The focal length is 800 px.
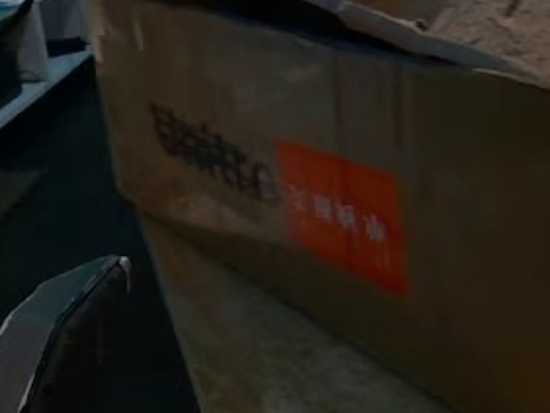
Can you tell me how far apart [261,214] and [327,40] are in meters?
0.116

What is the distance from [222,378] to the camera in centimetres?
39.8

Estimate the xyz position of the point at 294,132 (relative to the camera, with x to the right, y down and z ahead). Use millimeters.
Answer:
(9, -35, 365)

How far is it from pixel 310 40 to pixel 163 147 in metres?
0.176

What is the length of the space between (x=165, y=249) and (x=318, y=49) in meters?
0.219

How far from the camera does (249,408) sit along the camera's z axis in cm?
38.0

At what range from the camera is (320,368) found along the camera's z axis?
39.2cm

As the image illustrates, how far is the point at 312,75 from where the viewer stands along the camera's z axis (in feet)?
1.127

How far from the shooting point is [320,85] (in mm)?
340

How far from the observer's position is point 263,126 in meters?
0.385

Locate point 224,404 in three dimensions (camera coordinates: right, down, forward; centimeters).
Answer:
(-2.4, 9.4, 38.4)

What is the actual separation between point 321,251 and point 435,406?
0.287 feet

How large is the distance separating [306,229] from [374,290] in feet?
0.159

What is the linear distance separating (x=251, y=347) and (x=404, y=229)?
12.8cm

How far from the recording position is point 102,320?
0.318ft

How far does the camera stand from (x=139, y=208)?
0.555 meters

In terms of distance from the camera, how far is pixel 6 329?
0.087 metres

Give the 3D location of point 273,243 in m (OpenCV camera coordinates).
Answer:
(-0.001, 0.019, 0.419)
